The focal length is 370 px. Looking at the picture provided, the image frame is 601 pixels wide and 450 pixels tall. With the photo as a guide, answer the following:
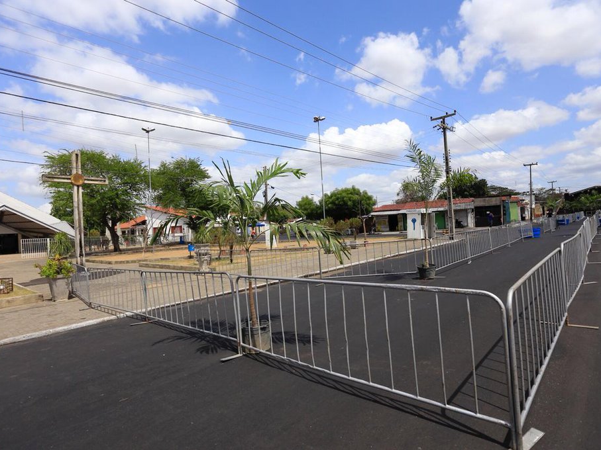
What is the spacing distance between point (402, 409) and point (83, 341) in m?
5.81

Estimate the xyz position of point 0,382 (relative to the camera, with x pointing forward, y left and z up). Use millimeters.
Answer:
(4856, 3947, -2071)

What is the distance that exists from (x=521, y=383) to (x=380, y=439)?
1.39 m

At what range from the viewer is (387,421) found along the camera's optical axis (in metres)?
3.21

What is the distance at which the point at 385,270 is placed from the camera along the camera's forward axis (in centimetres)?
1397

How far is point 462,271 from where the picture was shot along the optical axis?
12191mm

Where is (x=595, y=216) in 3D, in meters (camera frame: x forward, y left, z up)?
(34.24, -27.31, 0.82)

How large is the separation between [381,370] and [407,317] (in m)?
2.39

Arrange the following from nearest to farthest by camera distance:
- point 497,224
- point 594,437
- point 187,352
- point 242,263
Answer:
point 594,437, point 187,352, point 242,263, point 497,224

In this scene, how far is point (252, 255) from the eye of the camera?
65.9 ft

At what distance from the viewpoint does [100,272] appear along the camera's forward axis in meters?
9.59

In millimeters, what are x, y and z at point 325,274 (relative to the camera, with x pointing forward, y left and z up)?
(14360, -954, -1923)

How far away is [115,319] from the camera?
8168 millimetres

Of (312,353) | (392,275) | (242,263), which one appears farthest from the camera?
(242,263)

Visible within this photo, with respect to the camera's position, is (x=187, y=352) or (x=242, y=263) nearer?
(x=187, y=352)

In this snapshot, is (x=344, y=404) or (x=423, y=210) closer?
(x=344, y=404)

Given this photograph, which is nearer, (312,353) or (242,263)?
(312,353)

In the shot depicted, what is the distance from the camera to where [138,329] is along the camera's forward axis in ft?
23.4

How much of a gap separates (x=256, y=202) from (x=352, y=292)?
4.96 metres

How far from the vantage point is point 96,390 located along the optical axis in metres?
4.35

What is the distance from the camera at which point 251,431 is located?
3.21 meters

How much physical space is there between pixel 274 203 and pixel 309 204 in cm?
5953

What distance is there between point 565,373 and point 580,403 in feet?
2.29
